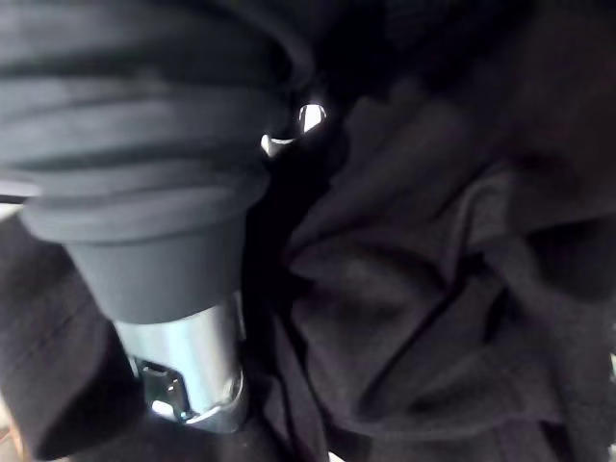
Q1. Where along the depth axis is pixel (603, 278), counting from the camera in inches?
A1. 4.0

Q2. Where along the depth axis is pixel (155, 100), counting from the camera in inches?
A2. 3.9

Q3. Where along the depth axis is pixel (574, 314), counting from the camera in inches?
A3. 3.8

Q4. Where along the depth axis is pixel (178, 105), counting from the camera in inches?
A4. 4.0

Q5. Where along the depth axis is pixel (167, 22), counting from the camera in inches?
A5. 3.6

Q6. Where along the depth axis is pixel (154, 96), counting from the camera in inches?
A6. 3.9

